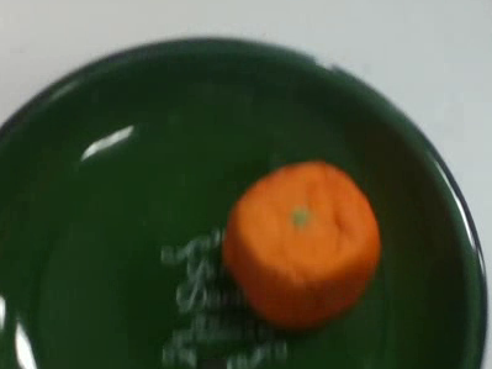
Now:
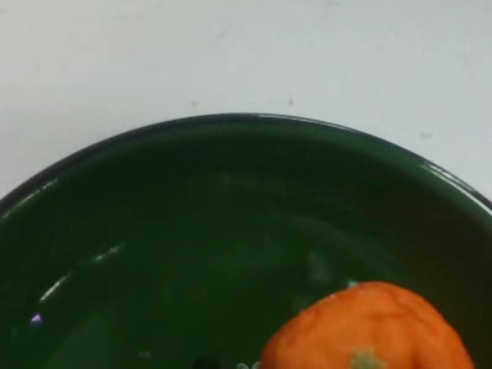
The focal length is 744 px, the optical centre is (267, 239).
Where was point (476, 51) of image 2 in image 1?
out of view
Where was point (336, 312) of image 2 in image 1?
[281, 181]
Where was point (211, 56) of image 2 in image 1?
out of view
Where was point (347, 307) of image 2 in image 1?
[290, 178]
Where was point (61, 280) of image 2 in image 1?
[76, 155]
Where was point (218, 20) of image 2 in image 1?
out of view
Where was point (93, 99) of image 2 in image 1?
[101, 19]
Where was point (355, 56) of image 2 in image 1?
out of view
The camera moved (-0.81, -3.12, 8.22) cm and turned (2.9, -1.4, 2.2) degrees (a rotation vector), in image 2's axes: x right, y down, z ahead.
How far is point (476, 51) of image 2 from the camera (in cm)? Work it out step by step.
Same point in image 1: out of view, so can't triangulate
Depth by eye ≈ 29.5 cm
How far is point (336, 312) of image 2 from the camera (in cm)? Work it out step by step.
Same point in image 1: (281, 181)
Lens distortion: small
Corrected for the turn = (281, 181) rotated by (-2.9, 1.4, -2.2) degrees = (298, 218)
Shift in y = 218 − 312 = -94 px
Pixels from centre = 218 − 239 = -21 px
Depth = (focal length × move down − pixels from centre × move ahead) / shift = (744 × (-3.12) − (-21) × 8.22) / (-94) = (-2321.28 − (-172.62)) / (-94) = -2148.66 / (-94) = 22.9 cm
